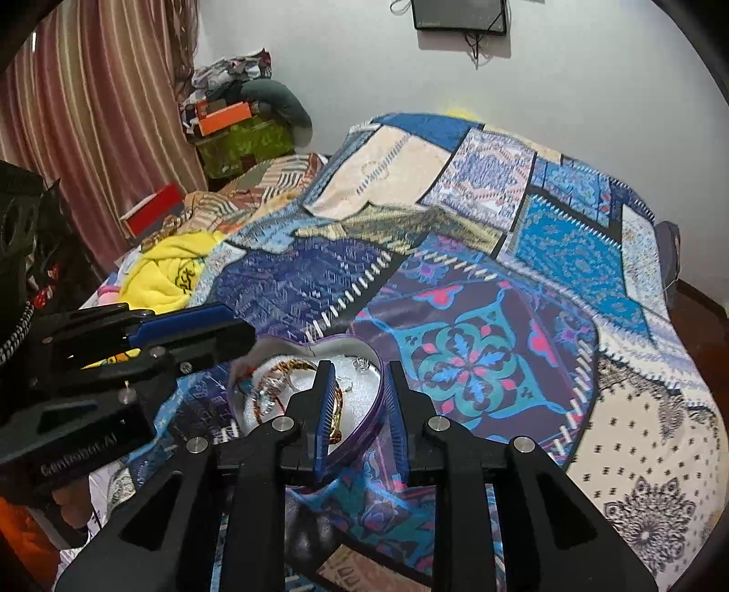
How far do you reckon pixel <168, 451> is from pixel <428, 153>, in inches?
24.8 inches
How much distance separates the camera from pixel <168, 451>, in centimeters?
16.8 centimeters
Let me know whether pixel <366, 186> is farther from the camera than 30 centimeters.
Yes
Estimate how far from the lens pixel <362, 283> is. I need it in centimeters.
24.5 centimeters
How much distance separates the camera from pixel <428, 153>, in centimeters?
51.4 centimeters
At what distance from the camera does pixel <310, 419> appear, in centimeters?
8.2 centimeters
